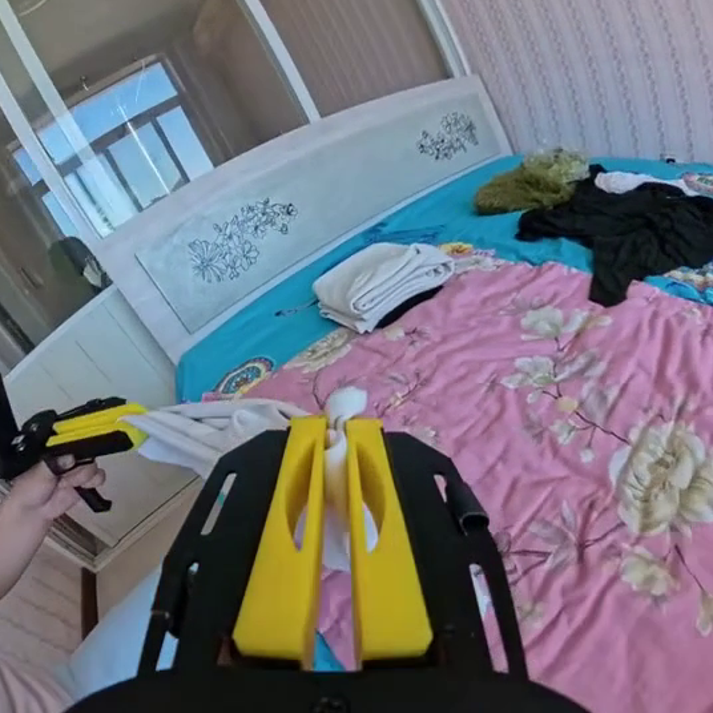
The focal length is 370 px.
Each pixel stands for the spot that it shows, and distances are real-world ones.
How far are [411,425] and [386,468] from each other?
0.476m

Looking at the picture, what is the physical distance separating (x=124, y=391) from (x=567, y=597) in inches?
57.02

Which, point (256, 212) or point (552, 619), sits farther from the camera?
point (256, 212)

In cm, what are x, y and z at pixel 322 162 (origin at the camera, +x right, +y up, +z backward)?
(-11.4, 70.9, -128.7)

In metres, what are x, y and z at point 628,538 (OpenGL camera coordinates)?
(0.296, -0.179, -0.308)

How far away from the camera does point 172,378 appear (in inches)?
51.21

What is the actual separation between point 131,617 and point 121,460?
110.2 cm

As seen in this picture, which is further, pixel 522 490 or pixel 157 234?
pixel 157 234

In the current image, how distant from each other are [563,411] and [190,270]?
1123 mm

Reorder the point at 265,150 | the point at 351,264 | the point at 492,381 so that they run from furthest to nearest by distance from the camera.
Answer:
the point at 265,150, the point at 351,264, the point at 492,381

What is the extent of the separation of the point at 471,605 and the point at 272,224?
132.7 centimetres

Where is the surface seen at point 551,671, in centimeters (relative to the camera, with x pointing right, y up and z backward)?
(18.6, -27.5, -23.4)

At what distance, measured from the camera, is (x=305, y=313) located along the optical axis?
107.7cm

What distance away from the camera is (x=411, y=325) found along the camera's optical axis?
2.577 ft

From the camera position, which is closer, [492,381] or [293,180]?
[492,381]

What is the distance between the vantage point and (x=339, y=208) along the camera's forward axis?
1.349 meters

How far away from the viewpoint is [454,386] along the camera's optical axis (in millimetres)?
595

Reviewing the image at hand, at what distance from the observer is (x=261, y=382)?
0.833m

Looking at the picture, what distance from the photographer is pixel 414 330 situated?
2.516ft

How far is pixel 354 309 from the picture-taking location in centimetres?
79.6

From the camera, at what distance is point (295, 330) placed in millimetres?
1014

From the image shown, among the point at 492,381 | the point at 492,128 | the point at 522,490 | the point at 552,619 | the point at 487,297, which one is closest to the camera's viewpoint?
the point at 552,619

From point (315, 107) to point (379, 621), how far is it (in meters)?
1.623
